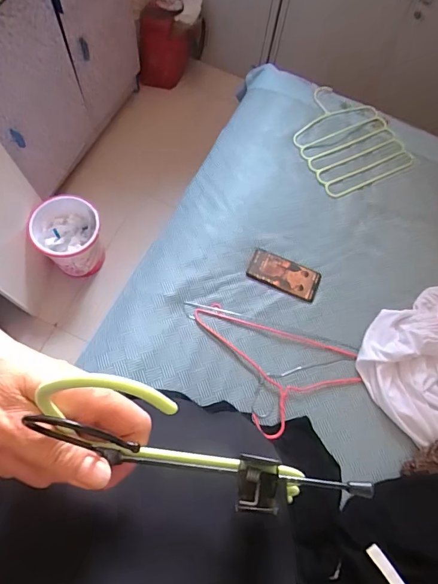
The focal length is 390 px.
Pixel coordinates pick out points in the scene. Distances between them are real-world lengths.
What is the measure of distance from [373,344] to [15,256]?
1.01m

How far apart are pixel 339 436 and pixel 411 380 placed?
186mm

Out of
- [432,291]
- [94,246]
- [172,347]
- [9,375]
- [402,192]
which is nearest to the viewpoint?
[9,375]

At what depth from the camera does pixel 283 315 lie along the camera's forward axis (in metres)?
0.87

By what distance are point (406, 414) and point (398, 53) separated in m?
1.34

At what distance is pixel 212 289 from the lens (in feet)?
2.87

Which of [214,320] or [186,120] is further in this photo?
[186,120]

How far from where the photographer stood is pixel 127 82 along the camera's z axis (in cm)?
147.1

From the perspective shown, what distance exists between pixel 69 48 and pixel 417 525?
140.1 cm

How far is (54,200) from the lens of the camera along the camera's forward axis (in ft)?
3.94

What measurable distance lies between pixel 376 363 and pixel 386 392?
2.32 inches

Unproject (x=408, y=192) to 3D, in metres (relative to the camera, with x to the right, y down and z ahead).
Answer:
(0.479, -0.252, 0.994)

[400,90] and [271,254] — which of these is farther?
[400,90]

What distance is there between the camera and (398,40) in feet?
4.57

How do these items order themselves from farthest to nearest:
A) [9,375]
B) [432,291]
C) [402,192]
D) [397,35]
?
[397,35], [402,192], [432,291], [9,375]

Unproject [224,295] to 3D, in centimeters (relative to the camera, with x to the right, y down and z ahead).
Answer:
(1.1, 0.7, 87.3)

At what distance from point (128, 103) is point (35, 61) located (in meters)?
0.58

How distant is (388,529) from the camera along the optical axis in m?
0.69

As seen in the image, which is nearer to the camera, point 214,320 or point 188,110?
point 214,320

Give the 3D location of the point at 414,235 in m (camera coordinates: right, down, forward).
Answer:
(0.475, -0.137, 0.953)

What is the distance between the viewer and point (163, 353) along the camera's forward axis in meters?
0.80

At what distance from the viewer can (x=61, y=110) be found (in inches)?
47.54

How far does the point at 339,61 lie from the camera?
62.77 inches
